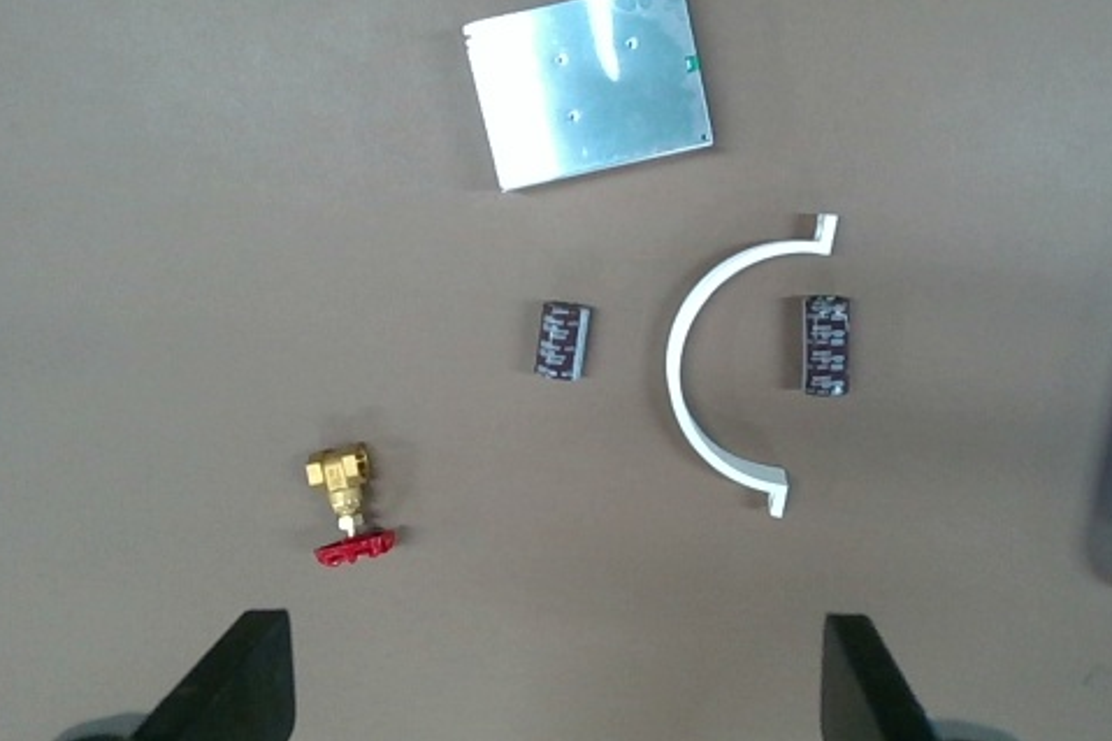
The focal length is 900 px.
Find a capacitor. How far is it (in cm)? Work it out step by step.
Location: (562, 337)
Edges: (558, 379), (567, 303)
Size in pixels = sqrt((567 - 558)^2 + (379 - 303)^2) = 77 px
Real size ≈ 4.9 cm
Depth = focal length * real size / size in pixels = 900 * 4.9 / 77 = 57.3 cm
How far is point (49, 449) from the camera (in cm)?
60.4
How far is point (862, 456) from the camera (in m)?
0.612
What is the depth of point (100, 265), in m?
0.582
